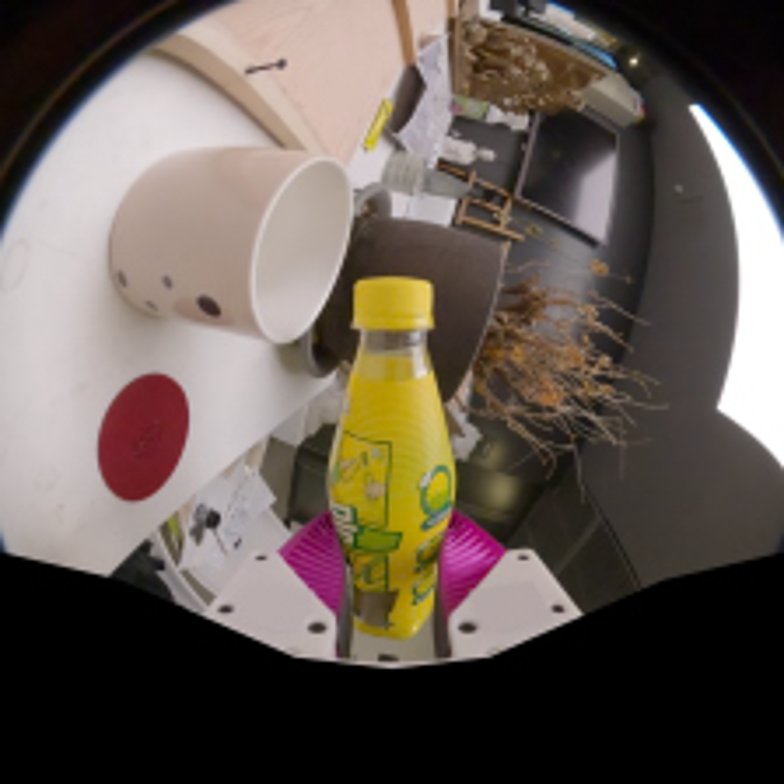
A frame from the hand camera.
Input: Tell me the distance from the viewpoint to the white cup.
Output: 7.5 cm
